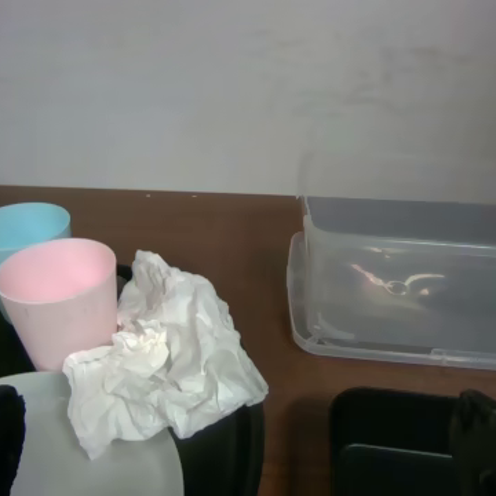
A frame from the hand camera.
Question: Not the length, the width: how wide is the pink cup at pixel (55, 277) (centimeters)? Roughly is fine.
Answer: Looks like 7 centimeters.

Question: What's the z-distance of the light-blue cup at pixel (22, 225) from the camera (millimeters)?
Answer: Looks like 374 millimeters.

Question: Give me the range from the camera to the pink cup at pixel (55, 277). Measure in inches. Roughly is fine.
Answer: Around 13 inches.

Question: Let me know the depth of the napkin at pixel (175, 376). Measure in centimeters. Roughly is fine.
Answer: About 26 centimeters.

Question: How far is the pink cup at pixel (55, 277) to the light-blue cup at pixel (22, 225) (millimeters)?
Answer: They're about 77 millimeters apart.

